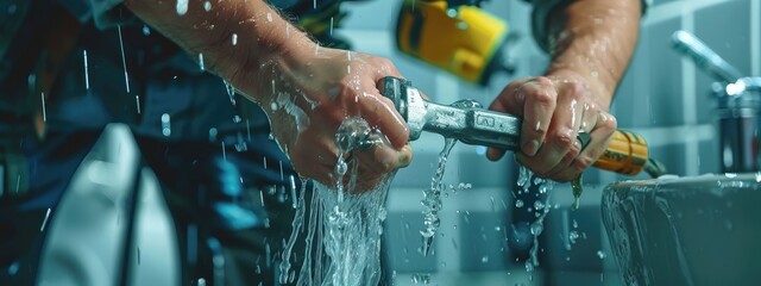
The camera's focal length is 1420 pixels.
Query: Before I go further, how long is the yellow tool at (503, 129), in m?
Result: Approx. 0.24 metres.
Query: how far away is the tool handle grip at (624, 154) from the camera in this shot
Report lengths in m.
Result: Approx. 1.29 metres.
